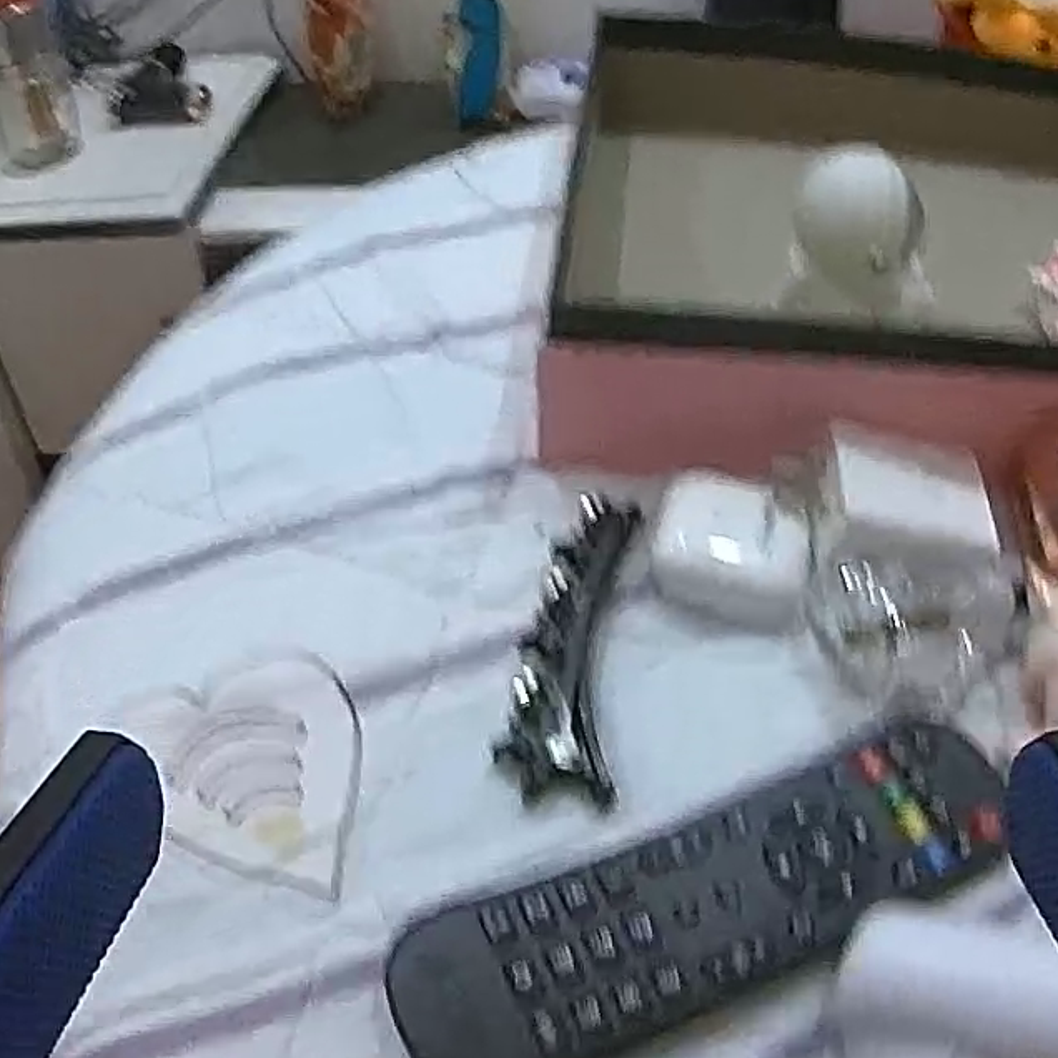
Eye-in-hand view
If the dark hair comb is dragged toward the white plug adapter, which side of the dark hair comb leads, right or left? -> Right
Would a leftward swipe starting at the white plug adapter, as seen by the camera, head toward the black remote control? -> Yes
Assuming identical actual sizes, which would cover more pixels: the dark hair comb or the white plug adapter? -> The white plug adapter
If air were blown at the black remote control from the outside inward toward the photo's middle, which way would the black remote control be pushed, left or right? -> Left
